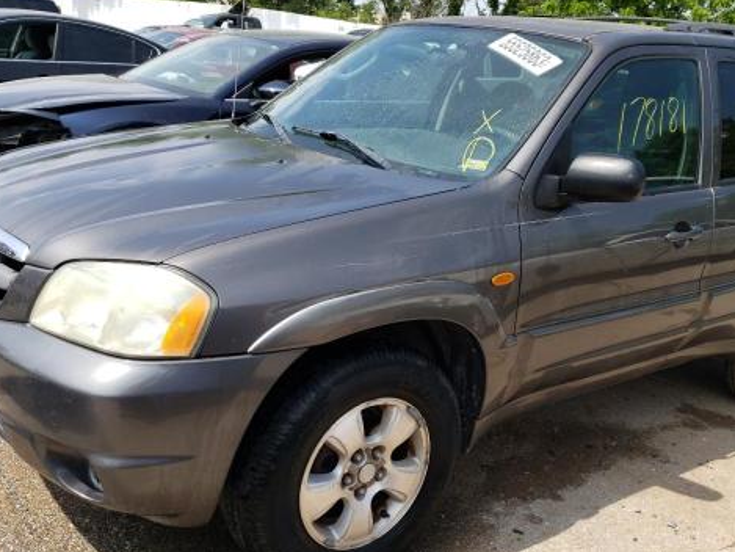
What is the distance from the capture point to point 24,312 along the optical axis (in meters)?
2.36

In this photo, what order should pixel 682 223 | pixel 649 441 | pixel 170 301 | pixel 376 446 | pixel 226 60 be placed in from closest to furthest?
pixel 170 301 < pixel 376 446 < pixel 682 223 < pixel 649 441 < pixel 226 60

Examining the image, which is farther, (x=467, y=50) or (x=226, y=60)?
(x=226, y=60)

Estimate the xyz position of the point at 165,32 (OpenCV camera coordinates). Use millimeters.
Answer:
(-3429, -4145, 14786)

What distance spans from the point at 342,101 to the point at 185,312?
1.60 meters

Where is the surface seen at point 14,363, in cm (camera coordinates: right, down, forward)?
(-93, 23, 230)

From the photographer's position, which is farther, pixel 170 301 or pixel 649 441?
pixel 649 441

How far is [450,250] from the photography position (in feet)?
8.64

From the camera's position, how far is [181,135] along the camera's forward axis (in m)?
3.49

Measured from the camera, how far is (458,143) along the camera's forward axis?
3038 millimetres

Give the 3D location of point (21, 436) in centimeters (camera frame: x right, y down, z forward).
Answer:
(-93, 43, 235)

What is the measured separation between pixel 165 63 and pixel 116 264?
500cm

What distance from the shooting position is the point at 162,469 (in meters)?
2.22

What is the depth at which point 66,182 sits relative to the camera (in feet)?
9.18

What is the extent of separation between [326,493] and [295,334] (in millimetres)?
553

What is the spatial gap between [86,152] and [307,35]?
4046 mm

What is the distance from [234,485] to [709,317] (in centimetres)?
230

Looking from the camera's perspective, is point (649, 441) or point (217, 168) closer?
point (217, 168)

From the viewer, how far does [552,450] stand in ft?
12.4

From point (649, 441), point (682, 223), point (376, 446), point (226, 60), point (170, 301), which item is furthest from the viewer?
point (226, 60)

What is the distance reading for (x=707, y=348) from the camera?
12.6 ft

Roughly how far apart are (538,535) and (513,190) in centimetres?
128

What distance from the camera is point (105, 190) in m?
2.67
